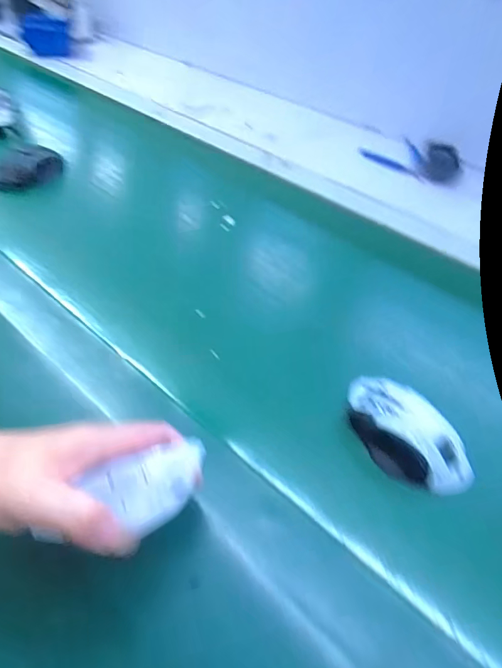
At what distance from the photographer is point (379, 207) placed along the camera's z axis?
0.657 metres

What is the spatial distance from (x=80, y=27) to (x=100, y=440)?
1.193m

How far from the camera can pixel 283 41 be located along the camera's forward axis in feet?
4.307

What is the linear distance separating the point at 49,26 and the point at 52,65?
0.137 meters

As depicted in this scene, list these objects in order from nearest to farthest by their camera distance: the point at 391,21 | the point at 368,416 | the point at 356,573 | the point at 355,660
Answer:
the point at 355,660
the point at 356,573
the point at 368,416
the point at 391,21

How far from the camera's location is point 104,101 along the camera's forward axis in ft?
2.795

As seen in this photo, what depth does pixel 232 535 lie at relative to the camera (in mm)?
316

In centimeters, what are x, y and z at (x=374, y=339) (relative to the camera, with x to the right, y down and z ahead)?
(23.3, 1.1, 80.1)

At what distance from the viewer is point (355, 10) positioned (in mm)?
1237

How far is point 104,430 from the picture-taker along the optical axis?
0.274 m

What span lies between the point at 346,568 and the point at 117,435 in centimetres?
19.1

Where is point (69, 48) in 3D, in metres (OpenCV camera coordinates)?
(-0.440, -0.693, 1.033)

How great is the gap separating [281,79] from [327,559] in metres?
1.525

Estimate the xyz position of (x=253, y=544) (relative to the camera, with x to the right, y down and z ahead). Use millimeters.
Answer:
(2, 156, 315)

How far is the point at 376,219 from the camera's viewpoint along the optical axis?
64.7 centimetres

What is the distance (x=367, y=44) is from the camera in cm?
133.5

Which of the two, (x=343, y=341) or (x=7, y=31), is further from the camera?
(x=7, y=31)

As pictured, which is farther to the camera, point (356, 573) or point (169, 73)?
point (169, 73)

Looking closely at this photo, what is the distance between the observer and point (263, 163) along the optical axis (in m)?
0.726

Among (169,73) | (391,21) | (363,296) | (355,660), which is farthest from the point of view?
(391,21)

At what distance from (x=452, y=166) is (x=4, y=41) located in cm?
110.6

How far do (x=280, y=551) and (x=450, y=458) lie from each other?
0.164 metres
